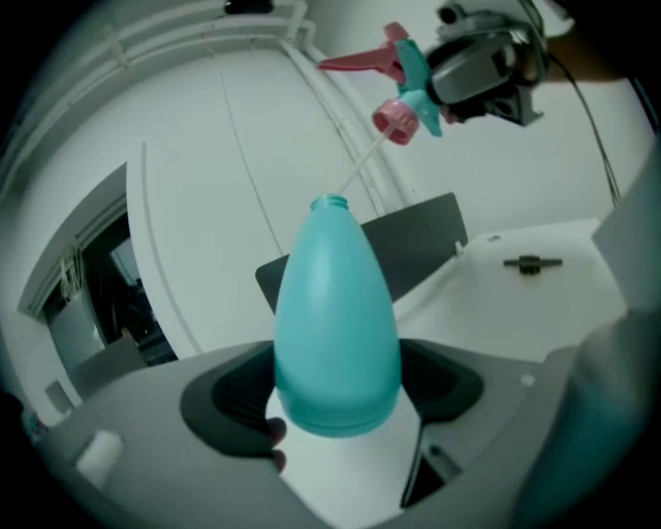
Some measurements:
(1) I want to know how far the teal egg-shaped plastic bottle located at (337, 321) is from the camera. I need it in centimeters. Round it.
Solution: About 7 cm.
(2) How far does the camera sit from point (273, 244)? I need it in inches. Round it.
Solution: Its depth is about 22 in.
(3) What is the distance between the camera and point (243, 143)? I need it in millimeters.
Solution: About 518 mm from the camera.
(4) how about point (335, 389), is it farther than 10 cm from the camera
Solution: no
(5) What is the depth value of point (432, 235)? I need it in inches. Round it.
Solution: Maybe 19 in.
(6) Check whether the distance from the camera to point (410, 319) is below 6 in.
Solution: no
